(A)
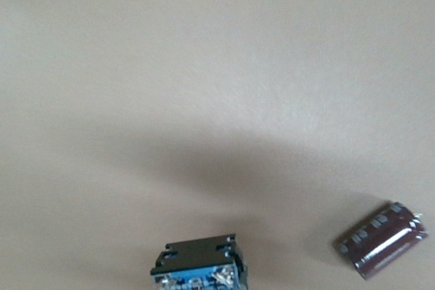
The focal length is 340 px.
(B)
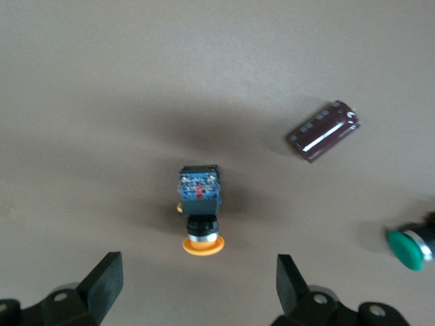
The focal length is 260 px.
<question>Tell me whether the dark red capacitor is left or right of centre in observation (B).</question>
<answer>right</answer>
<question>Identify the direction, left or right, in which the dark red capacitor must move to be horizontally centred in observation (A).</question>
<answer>left</answer>
